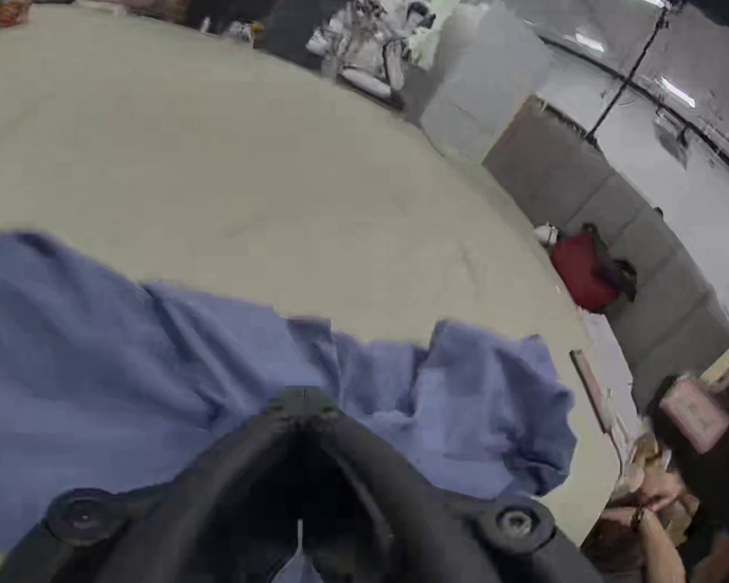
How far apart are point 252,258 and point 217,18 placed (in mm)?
1898

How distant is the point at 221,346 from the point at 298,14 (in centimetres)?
128.2

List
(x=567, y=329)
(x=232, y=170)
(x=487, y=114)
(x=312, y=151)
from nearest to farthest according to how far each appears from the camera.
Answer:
1. (x=232, y=170)
2. (x=312, y=151)
3. (x=567, y=329)
4. (x=487, y=114)

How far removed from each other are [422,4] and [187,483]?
318.1cm

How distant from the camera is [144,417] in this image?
113mm

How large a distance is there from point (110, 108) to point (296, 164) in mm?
243

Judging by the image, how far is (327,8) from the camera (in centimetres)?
85.0

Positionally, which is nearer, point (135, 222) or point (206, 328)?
point (206, 328)

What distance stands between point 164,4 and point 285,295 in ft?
4.65

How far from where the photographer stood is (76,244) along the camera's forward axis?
143mm

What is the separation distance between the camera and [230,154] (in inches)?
11.71

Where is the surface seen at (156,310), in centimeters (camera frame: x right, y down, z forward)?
(-10.2, 1.2, 13.2)

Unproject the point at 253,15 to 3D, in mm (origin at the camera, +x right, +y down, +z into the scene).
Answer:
(-532, -1511, 1172)

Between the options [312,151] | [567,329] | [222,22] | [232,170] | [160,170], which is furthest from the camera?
[222,22]

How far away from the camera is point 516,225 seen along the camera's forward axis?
0.84 metres

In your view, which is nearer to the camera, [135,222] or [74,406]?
[74,406]

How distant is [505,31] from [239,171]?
3.39 metres

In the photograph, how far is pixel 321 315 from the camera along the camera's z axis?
0.783 ft

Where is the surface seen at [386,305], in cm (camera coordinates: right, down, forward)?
(2.1, 1.3, 29.0)

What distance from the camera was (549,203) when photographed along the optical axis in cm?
97.8

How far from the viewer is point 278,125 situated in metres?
0.41

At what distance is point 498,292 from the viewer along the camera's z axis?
0.47 meters

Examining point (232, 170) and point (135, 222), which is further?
point (232, 170)
